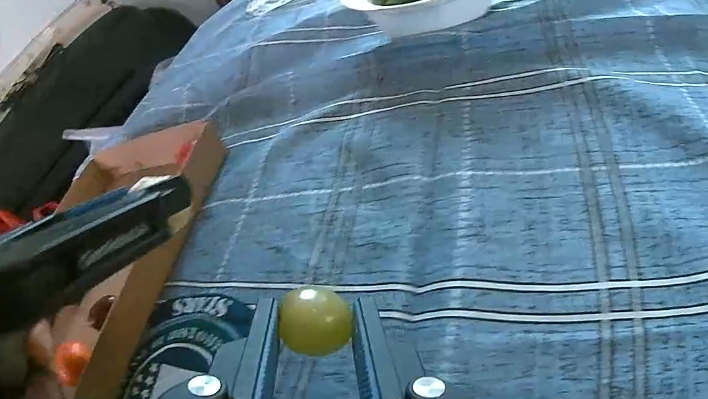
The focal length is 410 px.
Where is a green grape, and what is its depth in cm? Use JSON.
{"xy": [315, 320], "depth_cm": 11.0}
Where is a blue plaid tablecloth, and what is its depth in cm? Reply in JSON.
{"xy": [582, 203], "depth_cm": 16.6}
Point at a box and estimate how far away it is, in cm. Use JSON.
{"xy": [198, 172], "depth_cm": 31.1}
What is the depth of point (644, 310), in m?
0.122
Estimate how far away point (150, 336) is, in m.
0.248
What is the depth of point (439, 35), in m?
0.291
